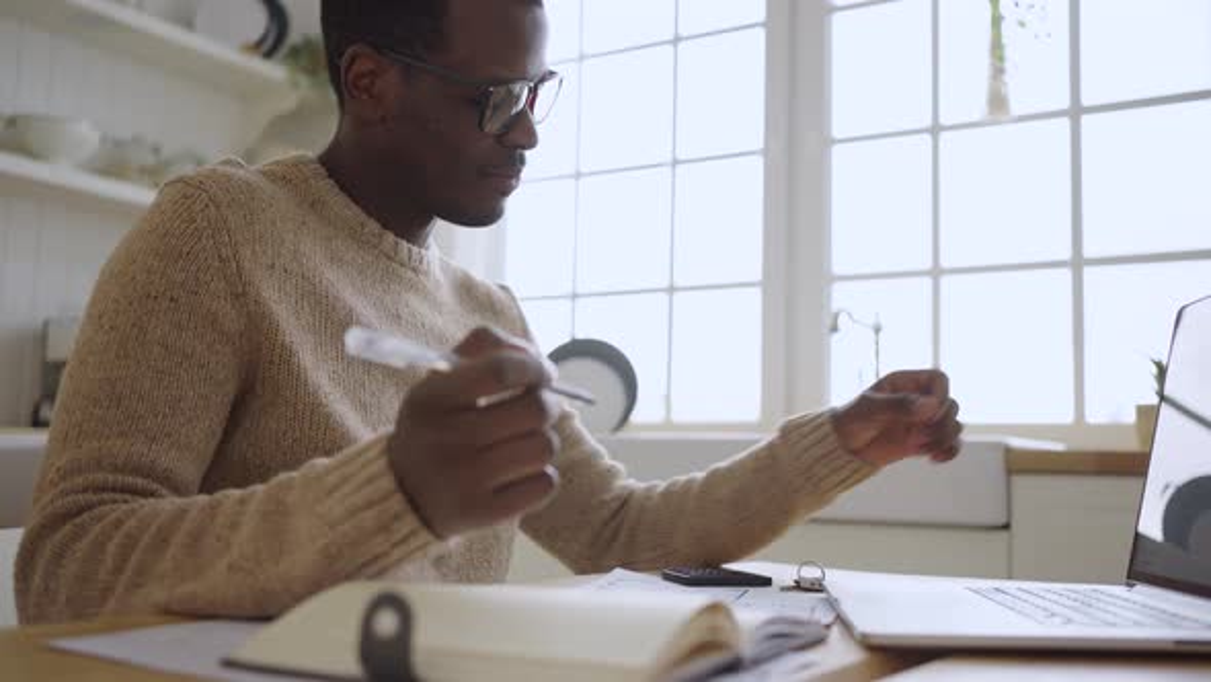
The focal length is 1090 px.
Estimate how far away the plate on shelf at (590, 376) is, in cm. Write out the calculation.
Edges: (571, 339), (622, 430)
Actual span ≈ 22.4 cm
Apparent span = sqrt((622 - 571)^2 + (430 - 339)^2) = 104 px
Depth = focal length * actual span / apparent span = 1090 * 22.4 / 104 = 234.8 cm
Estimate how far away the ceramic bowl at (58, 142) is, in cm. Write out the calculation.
Edges: (2, 131), (99, 147)
Actual span ≈ 20.3 cm
Apparent span = sqrt((99 - 2)^2 + (147 - 131)^2) = 98 px
Depth = focal length * actual span / apparent span = 1090 * 20.3 / 98 = 225.8 cm
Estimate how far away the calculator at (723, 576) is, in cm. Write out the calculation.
Edges: (660, 576), (771, 577)
Actual span ≈ 10.0 cm
Apparent span = sqrt((771 - 660)^2 + (577 - 576)^2) = 111 px
Depth = focal length * actual span / apparent span = 1090 * 10.0 / 111 = 98.2 cm
